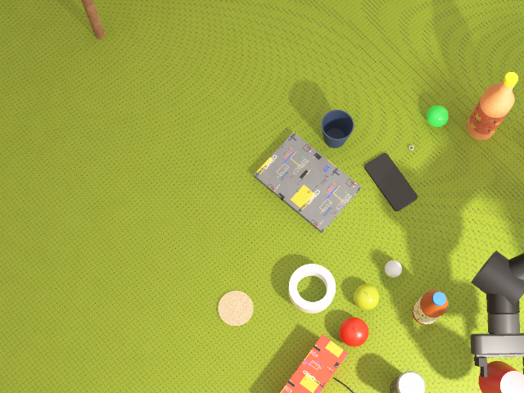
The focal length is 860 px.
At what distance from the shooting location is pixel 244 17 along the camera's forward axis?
7.795ft

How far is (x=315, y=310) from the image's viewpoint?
2096 mm

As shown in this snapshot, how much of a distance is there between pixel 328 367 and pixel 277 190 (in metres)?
0.470

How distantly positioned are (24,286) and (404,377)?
958 mm

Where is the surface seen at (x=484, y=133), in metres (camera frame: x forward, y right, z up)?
(2.224, 0.576, 0.162)

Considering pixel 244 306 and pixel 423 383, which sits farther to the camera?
pixel 244 306

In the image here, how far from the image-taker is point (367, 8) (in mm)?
2384

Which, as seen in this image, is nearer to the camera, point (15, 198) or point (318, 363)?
point (318, 363)

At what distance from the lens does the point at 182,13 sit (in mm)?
2380

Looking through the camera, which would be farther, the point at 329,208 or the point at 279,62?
the point at 279,62

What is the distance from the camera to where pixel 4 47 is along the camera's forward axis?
2.350 meters

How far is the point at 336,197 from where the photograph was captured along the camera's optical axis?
7.217ft

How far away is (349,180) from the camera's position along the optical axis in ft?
7.262

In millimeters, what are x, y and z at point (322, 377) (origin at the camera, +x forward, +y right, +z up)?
(2018, 141, -424)

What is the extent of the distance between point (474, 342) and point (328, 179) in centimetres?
58.2

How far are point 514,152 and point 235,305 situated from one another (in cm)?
83.5

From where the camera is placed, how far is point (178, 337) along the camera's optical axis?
2.112 meters
